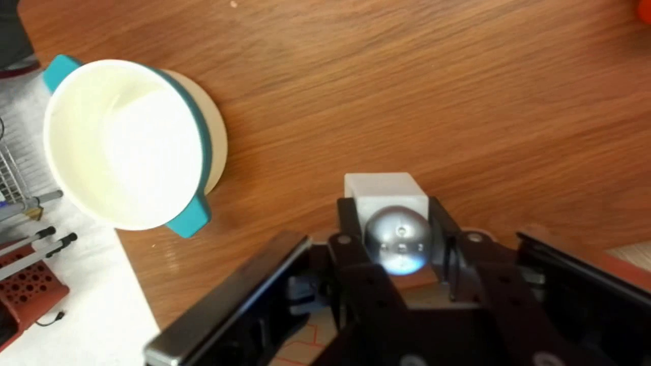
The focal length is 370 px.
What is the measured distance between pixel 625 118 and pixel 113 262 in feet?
4.528

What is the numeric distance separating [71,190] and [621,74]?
1.363 ft

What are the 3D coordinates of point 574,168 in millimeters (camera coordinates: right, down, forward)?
(191, -12, 287)

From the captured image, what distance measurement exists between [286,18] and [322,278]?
243 mm

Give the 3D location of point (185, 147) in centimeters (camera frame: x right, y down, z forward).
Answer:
(-12.2, -3.2, 32.5)

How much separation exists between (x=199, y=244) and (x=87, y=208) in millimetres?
101

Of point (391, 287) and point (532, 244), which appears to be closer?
point (391, 287)

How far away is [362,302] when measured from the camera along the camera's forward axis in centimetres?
9.1

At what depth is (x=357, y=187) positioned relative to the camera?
0.169 metres

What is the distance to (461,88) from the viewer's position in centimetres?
28.4

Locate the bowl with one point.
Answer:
(216, 137)

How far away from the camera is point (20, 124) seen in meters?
1.160

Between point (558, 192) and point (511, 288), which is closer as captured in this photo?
point (511, 288)

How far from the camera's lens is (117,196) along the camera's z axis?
31.8 centimetres

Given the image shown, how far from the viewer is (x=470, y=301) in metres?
0.091

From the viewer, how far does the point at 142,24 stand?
0.311 m

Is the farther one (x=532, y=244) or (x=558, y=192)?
(x=558, y=192)

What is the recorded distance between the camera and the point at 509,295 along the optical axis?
0.093 m
